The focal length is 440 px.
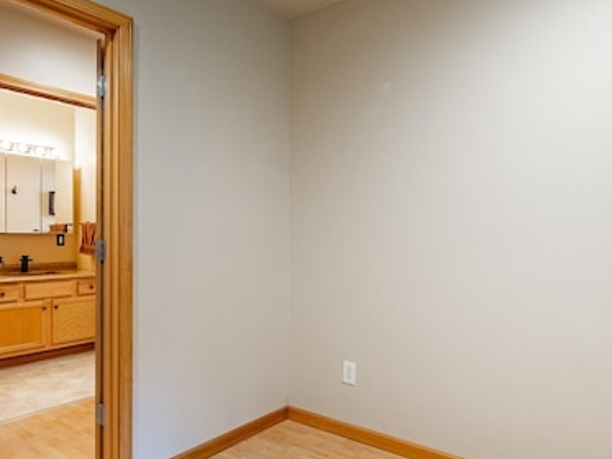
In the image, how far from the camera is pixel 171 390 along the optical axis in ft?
7.23

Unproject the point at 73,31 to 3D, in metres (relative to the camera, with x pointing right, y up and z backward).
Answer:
(-1.74, 1.47, -3.33)

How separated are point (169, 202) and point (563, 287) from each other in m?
1.88

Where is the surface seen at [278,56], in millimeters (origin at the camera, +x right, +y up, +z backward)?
(-182, 1108, -2888)

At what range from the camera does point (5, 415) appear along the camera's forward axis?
2892 mm

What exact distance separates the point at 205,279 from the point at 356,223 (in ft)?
3.05

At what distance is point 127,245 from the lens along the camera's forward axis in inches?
78.6

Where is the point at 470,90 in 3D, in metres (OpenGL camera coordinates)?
(0.81, 0.69, -2.24)

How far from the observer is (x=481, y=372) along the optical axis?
2.18 metres

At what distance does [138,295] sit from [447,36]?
6.56 ft

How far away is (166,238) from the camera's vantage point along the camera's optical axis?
2.20 meters

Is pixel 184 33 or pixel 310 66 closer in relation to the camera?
pixel 184 33

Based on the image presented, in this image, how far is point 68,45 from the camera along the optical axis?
10.9 feet

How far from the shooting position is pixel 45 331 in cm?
411

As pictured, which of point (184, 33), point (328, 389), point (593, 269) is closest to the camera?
point (593, 269)

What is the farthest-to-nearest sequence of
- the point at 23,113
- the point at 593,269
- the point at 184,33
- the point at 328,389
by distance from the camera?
1. the point at 23,113
2. the point at 328,389
3. the point at 184,33
4. the point at 593,269

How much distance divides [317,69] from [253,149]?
663 millimetres

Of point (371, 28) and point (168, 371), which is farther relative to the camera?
point (371, 28)

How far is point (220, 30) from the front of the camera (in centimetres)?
249

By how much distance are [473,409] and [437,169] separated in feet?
4.01

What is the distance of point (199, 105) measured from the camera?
2.37m

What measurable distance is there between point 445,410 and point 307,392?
91 centimetres

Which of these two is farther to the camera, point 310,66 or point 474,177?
point 310,66
